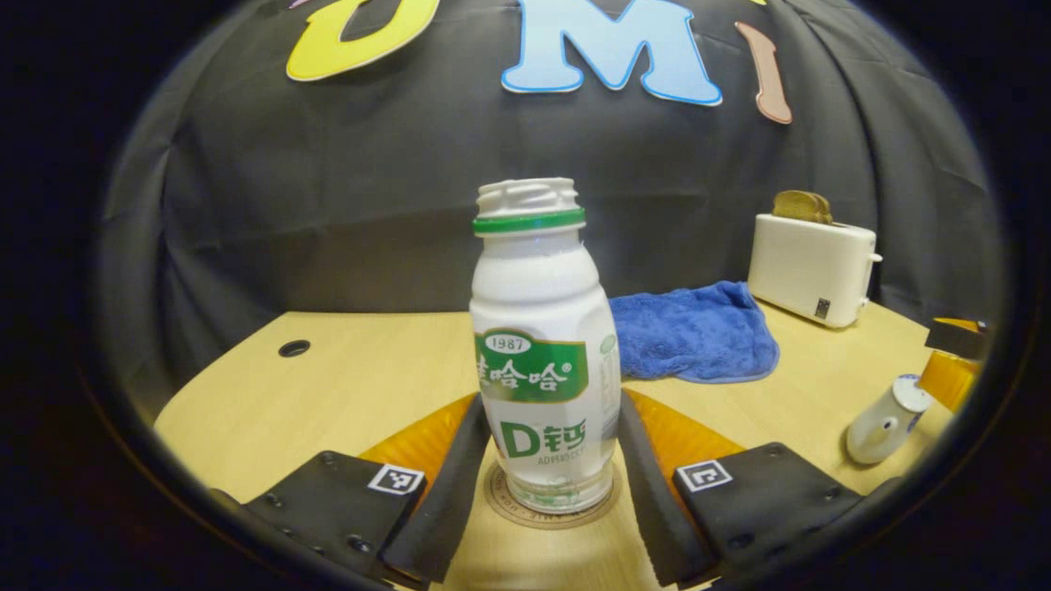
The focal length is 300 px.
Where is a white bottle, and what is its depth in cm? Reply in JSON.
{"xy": [543, 337], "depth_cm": 9.1}
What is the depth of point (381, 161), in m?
0.378
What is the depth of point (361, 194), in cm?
38.7
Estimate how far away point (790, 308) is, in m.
0.380
